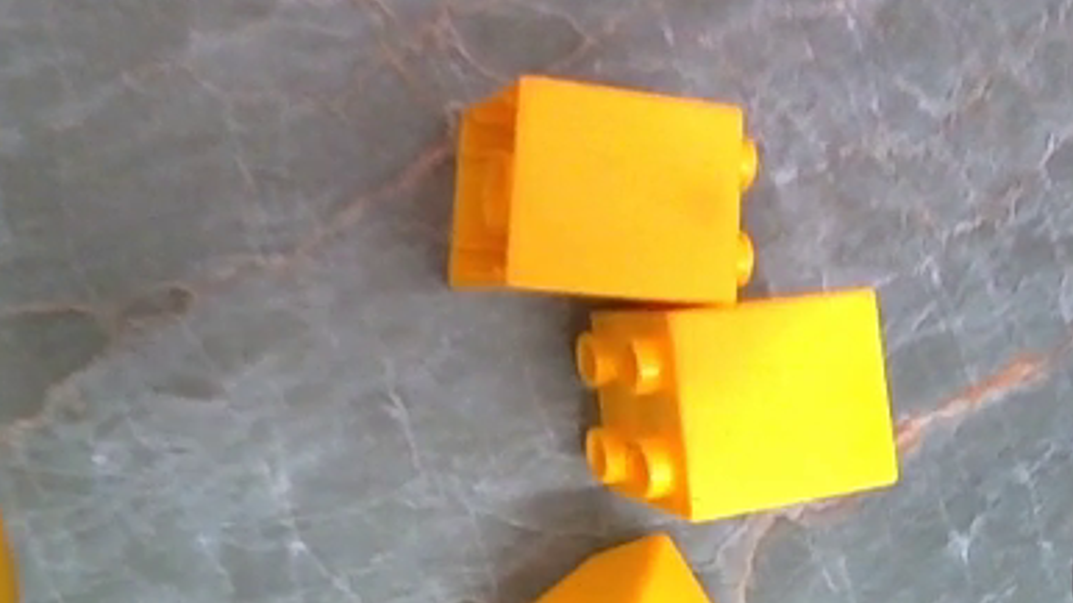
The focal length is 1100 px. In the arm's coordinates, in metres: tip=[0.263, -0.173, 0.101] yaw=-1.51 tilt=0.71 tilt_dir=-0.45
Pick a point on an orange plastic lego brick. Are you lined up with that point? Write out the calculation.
Orange plastic lego brick: at (749, 407)
Spot straight below the gripper: (325, 442)
Offset right in the picture ≈ 0.058 m
Offset up in the picture ≈ 0.005 m
Picture right, in the arm's axes = (cos(yaw), sin(yaw)) = (cos(-1.51), sin(-1.51)) = (0.061, -0.998)
Picture up, in the arm's axes = (-sin(yaw), cos(yaw)) = (0.998, 0.061)
Move = offset right · picture right + offset up · picture up = 0.058 · (0.061, -0.998) + 0.005 · (0.998, 0.061) = (0.009, -0.058) m
Target = tip + move = (0.263, -0.173) + (0.009, -0.058) = (0.272, -0.231) m
Length of the move = √(0.009² + (-0.058)²) = 0.059 m
Lined up (within 0.02 m)? 0.059 ≥ 0.02, so no
